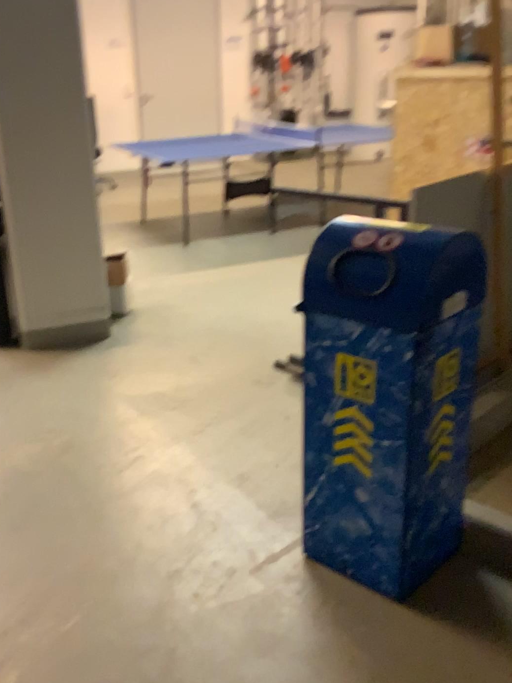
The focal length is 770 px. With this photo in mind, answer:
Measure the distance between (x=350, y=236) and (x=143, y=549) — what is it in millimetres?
1252

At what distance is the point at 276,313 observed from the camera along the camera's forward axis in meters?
4.95

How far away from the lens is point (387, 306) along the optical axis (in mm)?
2041

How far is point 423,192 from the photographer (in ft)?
11.8

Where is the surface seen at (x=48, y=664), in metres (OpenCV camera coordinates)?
(-0.57, 0.88, 2.09)

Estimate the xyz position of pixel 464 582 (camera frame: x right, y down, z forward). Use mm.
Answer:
(646, 749, 2425)

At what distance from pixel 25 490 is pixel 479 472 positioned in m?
1.77

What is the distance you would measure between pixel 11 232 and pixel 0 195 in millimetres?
199

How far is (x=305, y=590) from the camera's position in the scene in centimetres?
238

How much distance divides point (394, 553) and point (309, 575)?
0.33 meters

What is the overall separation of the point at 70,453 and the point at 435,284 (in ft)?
6.00

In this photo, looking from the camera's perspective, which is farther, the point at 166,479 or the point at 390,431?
the point at 166,479

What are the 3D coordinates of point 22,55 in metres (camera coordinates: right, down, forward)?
(-1.18, -1.44, 3.84)

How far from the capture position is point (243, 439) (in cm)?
333

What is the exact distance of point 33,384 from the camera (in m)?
3.94

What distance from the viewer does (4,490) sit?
296 cm

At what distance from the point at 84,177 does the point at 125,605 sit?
2.58 meters

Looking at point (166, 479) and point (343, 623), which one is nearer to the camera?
point (343, 623)

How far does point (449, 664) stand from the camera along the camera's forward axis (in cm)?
209

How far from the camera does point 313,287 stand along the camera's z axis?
2.19m
